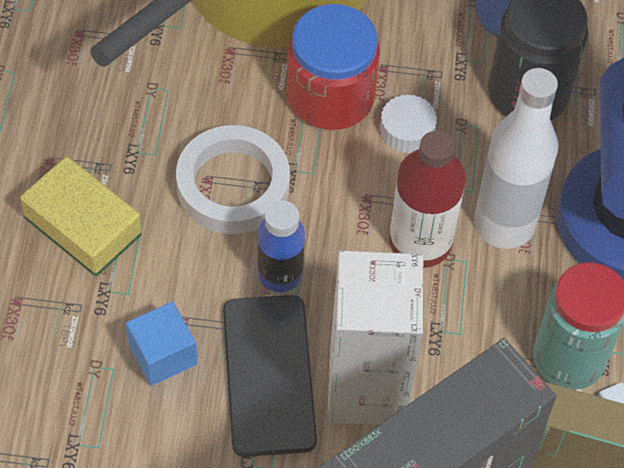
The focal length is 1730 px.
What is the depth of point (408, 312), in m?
1.400
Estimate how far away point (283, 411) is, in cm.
154.6
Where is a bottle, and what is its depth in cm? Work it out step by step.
Location: (281, 247)
Edge pixels: (258, 245), (304, 247)
Size in pixels = sqrt((304 - 258)^2 + (247 - 245)^2) = 46 px
True size ≈ 4.1 cm
Depth = focal length * true size / size in pixels = 1730 * 4.1 / 46 = 154.2 cm
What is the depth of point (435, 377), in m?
1.576
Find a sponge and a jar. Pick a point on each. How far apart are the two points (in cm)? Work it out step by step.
Sponge: at (81, 215), depth ≈ 160.4 cm
Jar: at (580, 326), depth ≈ 146.9 cm
Difference in the image plane ≈ 45.2 cm
Depth difference = 160.4 - 146.9 = 13.5 cm
Distance = sqrt(difference in the image plane^2 + depth difference^2) = sqrt(45.2^2 + 13.5^2) = 47.2 cm
